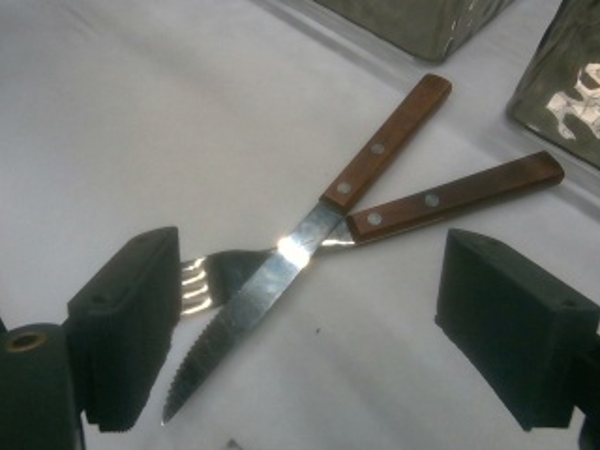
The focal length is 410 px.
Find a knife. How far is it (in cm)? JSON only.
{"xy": [252, 300], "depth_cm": 16.5}
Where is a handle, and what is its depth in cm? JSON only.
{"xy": [374, 158], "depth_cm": 18.9}
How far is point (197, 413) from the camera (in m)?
0.153
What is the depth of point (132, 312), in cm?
7.1
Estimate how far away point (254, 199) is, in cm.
19.5
